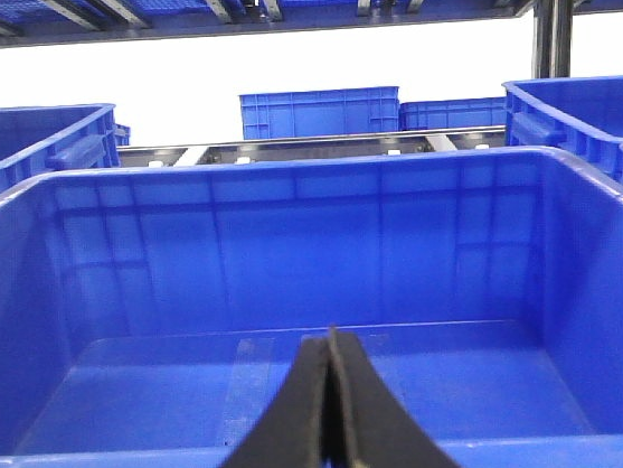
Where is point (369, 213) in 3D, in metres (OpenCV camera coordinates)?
(0.049, -0.017, 0.462)

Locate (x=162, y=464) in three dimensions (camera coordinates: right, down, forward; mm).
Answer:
(-47, 73, 177)

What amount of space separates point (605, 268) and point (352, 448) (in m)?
0.340

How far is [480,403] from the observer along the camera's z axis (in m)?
0.414

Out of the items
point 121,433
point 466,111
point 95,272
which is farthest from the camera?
point 466,111

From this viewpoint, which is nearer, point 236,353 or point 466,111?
point 236,353

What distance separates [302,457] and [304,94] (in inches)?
59.01

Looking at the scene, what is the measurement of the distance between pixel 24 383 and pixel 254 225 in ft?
0.679

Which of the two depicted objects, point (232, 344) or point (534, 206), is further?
point (232, 344)

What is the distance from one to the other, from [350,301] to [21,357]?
0.863ft

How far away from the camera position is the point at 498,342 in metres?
0.478

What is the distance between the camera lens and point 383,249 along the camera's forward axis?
47.6 cm

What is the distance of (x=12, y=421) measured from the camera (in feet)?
1.286

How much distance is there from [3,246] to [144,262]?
11.5 centimetres

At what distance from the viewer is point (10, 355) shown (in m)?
0.396

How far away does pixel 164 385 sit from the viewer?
17.94 inches

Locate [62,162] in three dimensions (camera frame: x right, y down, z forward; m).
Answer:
(-0.263, -0.075, 0.589)

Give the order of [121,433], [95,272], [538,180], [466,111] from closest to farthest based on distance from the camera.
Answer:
1. [121,433]
2. [538,180]
3. [95,272]
4. [466,111]

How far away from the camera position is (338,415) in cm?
9.1

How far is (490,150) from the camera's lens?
45.1 centimetres

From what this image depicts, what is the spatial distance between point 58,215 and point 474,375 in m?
0.365

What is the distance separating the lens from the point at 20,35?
6.903ft

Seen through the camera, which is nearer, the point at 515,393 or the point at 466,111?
the point at 515,393
